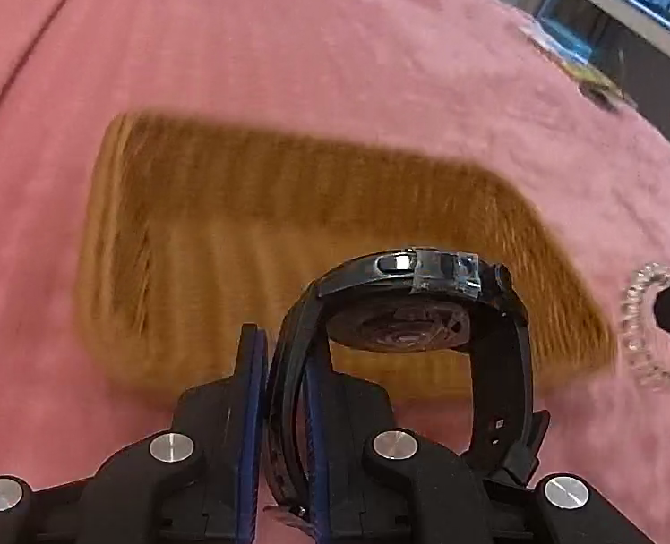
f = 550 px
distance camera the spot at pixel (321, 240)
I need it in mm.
It's about 365 millimetres away.
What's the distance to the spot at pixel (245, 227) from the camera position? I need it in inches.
14 inches.
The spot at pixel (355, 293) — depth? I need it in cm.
Looks like 12 centimetres.
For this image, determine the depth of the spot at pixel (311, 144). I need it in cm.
Somewhere near 35 centimetres.
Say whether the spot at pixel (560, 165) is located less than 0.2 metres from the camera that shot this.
nope
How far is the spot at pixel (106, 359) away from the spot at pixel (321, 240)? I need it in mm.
I'd say 199 millimetres.
